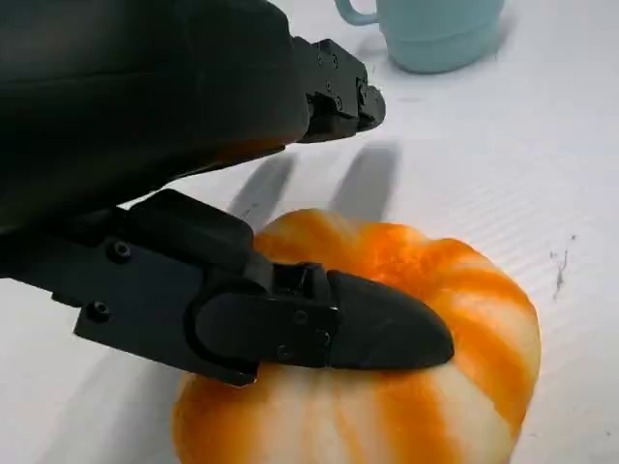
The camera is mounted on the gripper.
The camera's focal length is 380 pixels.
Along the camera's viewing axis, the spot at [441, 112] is 22.1 centimeters out.
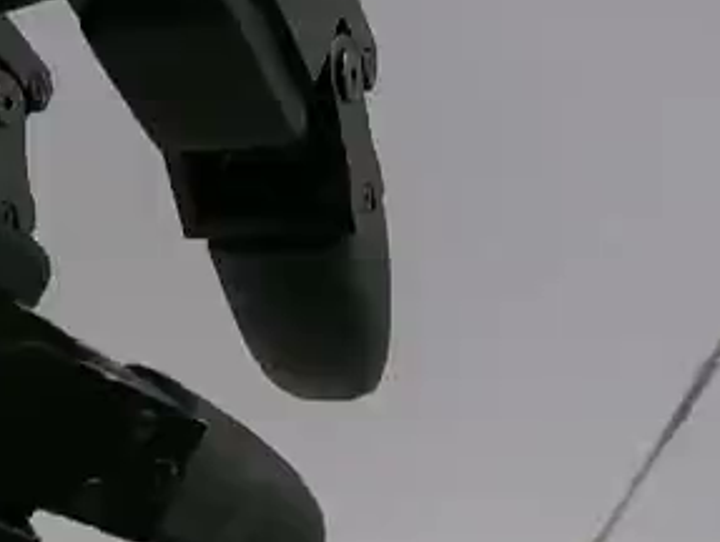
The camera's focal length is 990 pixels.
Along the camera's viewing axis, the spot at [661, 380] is 38.3 centimeters out.
